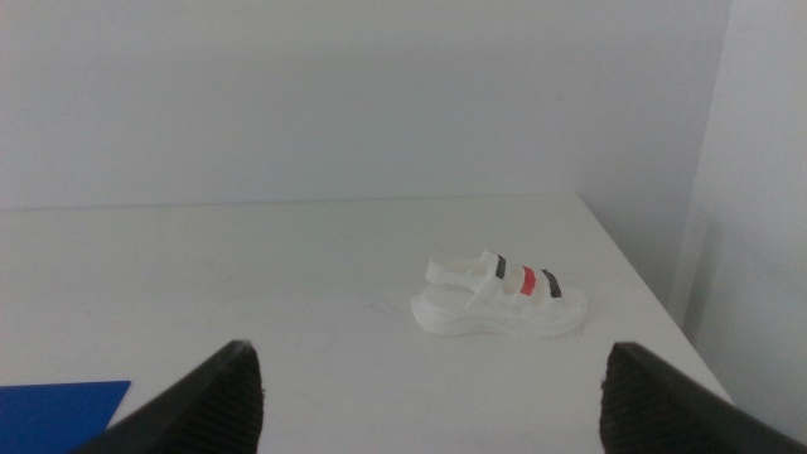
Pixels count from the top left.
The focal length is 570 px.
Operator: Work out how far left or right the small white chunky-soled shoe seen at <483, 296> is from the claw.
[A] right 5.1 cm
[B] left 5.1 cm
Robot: A
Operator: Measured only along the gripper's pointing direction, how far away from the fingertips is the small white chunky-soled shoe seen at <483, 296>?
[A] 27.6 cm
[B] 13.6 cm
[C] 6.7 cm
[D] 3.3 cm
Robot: A
